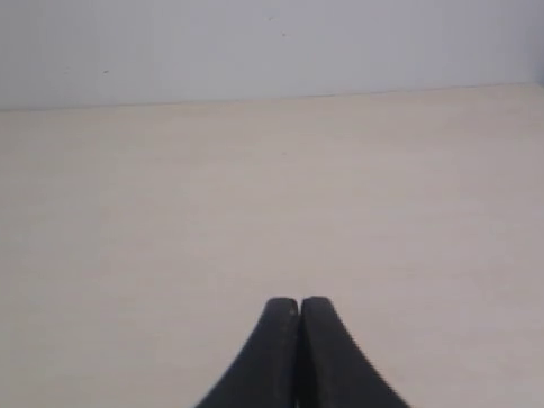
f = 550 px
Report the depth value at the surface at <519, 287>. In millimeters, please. about 392 millimeters
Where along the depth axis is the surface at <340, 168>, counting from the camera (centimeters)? about 53 centimeters
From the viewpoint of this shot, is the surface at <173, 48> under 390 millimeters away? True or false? false
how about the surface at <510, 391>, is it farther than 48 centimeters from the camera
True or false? false
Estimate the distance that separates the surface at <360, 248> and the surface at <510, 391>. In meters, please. about 0.15 meters
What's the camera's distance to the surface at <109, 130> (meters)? about 0.61 meters
